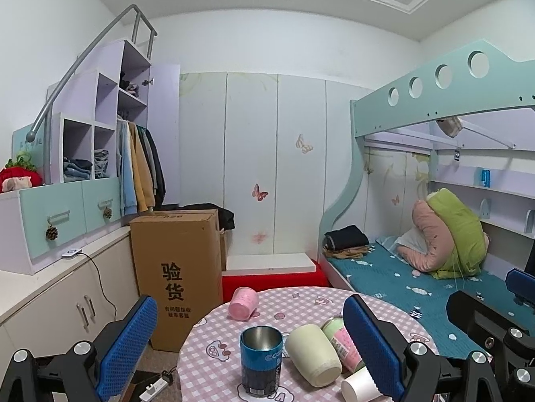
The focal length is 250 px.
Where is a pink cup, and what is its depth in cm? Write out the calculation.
Position in the image: (243, 302)
Edge pixels: (237, 320), (249, 287)
Apparent span = sqrt((249 - 237)^2 + (320 - 287)^2) = 35 px
Actual span: about 8.7 cm
Distance = focal length * actual span / apparent span = 250 * 8.7 / 35 = 62.1 cm
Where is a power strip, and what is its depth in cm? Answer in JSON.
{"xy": [155, 387], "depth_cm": 102.0}
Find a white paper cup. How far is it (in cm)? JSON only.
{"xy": [359, 387], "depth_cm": 28.9}
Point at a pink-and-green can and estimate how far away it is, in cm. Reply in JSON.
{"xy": [342, 343], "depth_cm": 39.4}
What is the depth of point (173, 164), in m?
1.734
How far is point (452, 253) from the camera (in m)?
1.202
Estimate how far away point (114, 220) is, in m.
1.197
